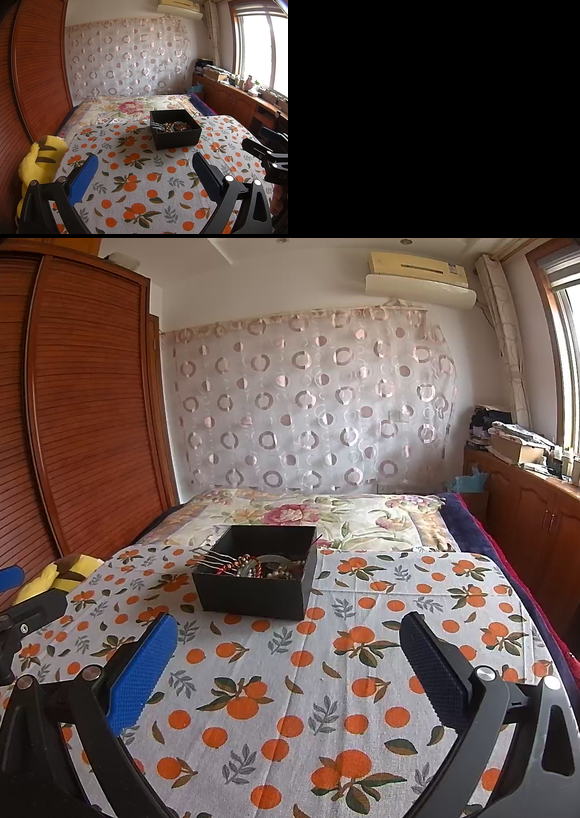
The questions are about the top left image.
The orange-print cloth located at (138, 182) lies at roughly 22 cm from the camera.
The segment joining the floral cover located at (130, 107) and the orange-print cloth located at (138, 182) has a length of 103 cm.
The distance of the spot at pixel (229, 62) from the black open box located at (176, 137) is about 214 cm.
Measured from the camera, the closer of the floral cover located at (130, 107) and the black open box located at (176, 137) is the black open box.
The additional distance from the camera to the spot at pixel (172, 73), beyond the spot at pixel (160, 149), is 179 cm.
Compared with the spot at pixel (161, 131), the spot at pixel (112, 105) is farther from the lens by 97 cm.
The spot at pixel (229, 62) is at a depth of 150 cm.
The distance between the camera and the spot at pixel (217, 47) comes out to 158 cm.
